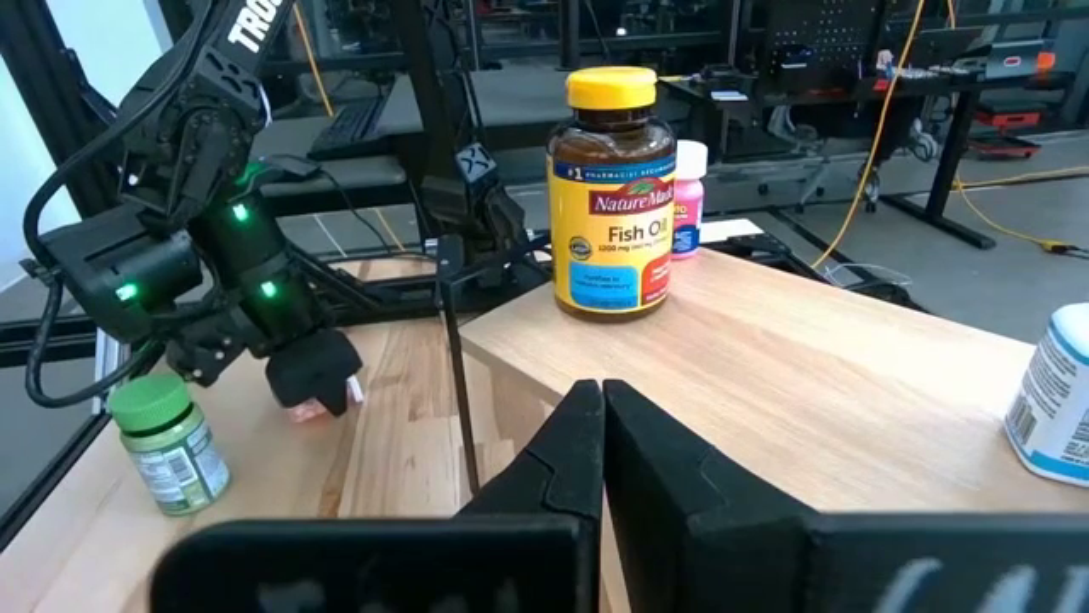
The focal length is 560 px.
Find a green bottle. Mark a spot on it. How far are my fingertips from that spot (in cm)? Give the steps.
Where the fingertips would meet: pixel (610, 402), depth ≈ 10.9 cm
Green bottle: pixel (167, 446), depth ≈ 37.5 cm
Ahead = object depth - fingertip depth = 37.5 - 10.9 = 26.6 cm
Right of the fingertips ≈ -27.6 cm
Down from the fingertips ≈ 7.6 cm
Total distance = √(ahead² + right² + down²) = √(26.6² + (-27.6)² + 7.6²) = 39.1 cm
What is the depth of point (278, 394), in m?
0.417
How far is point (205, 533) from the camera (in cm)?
3.5
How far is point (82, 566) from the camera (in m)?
0.367
